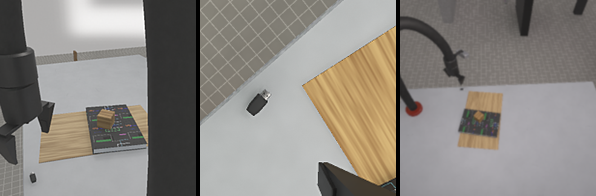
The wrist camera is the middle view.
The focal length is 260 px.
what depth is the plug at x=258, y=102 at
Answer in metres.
0.235

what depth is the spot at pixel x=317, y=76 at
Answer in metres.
0.243

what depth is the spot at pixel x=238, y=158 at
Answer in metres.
0.251

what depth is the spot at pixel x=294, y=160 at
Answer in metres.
0.259

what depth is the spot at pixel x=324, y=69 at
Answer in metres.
0.245

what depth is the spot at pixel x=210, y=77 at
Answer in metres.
1.146

